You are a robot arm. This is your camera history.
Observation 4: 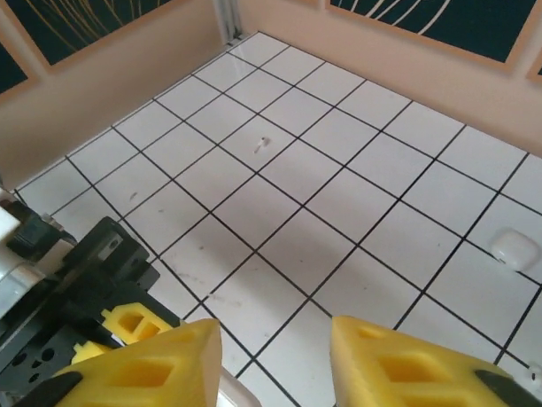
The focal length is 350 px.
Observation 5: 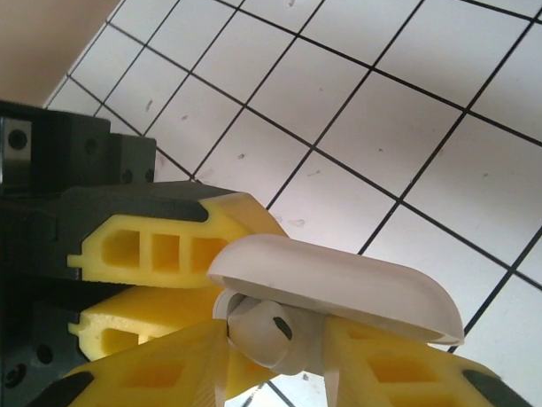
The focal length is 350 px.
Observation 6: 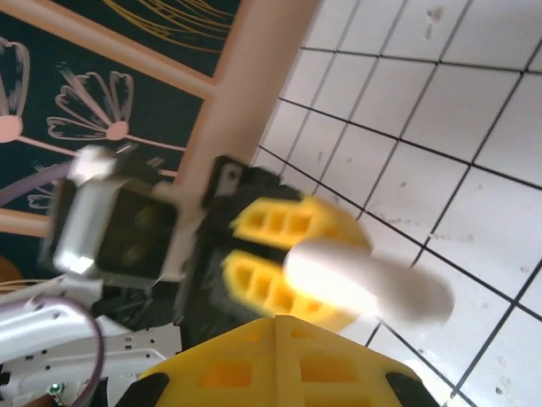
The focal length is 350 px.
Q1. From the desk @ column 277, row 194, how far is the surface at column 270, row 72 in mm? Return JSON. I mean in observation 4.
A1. {"result_mm": 311}

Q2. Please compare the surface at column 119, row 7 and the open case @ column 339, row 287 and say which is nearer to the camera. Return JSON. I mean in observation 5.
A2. {"result": "open case @ column 339, row 287"}

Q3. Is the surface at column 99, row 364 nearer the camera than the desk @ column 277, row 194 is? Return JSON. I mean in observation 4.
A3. {"result": true}

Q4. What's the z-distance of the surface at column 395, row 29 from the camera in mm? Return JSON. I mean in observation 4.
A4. {"result_mm": 574}

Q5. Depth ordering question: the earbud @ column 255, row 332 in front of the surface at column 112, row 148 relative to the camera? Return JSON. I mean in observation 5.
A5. {"result": true}

